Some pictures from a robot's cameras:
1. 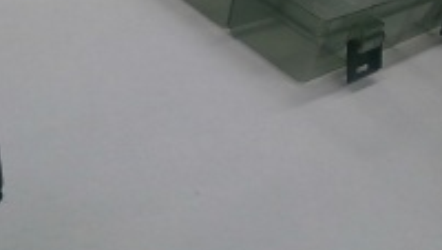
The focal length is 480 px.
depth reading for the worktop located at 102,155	20.3 cm
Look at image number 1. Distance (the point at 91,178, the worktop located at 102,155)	1.4 cm
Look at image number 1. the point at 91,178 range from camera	19.2 cm
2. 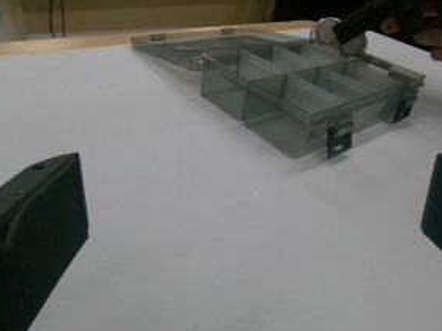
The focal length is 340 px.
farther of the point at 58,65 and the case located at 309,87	the point at 58,65
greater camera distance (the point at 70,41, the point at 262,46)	the point at 70,41
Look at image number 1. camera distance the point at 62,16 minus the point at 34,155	8.6 cm
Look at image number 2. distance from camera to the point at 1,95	28.6 cm
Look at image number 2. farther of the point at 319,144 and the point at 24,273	the point at 319,144
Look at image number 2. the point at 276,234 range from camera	20.4 cm
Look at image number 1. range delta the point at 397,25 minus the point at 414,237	9.8 cm
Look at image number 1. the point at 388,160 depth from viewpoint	23.6 cm
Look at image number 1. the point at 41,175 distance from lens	18.8 cm
